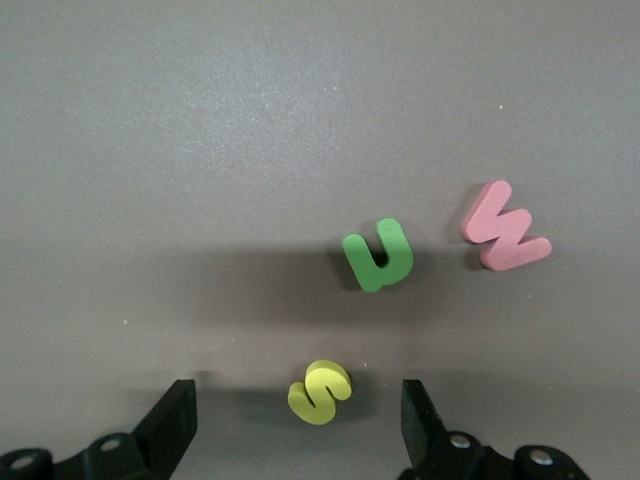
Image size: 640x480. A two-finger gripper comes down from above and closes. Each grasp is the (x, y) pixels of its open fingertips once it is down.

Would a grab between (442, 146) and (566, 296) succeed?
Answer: Yes

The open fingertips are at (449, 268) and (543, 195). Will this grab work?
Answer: Yes

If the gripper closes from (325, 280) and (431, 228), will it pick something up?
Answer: Yes

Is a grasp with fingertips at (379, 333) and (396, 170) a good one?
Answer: Yes

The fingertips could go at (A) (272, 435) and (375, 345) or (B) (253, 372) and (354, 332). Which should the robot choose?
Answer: A

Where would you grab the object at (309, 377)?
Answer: [[262, 389], [374, 385]]

